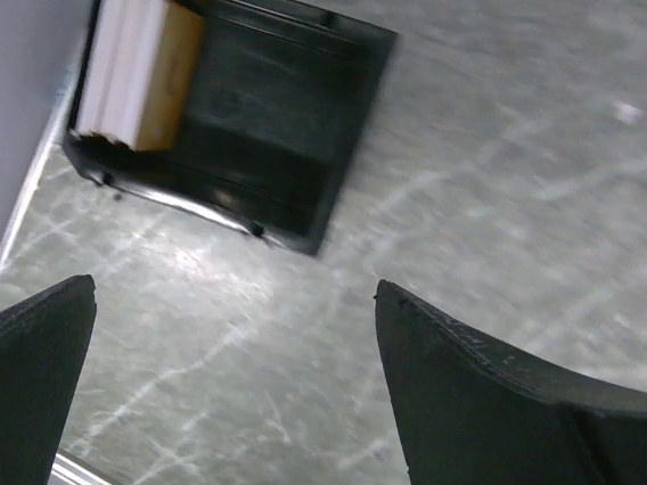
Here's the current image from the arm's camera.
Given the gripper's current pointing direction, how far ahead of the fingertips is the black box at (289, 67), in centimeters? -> 20.1cm
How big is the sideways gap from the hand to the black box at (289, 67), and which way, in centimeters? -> right 2.7cm
